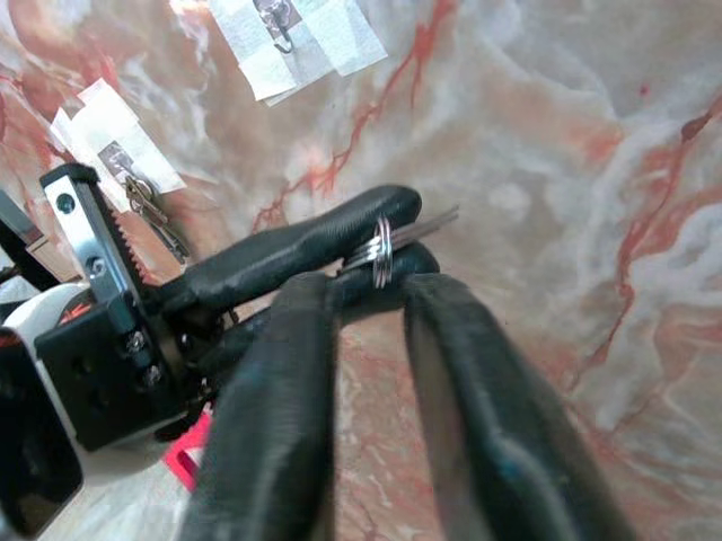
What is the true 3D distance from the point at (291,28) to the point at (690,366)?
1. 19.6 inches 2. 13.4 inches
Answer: 2. 13.4 inches
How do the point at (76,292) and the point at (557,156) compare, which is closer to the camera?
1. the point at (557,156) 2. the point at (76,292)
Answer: 2. the point at (76,292)
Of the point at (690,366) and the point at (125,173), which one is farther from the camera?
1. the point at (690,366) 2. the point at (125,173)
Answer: 2. the point at (125,173)
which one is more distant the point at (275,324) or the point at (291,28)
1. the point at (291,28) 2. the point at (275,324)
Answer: 1. the point at (291,28)
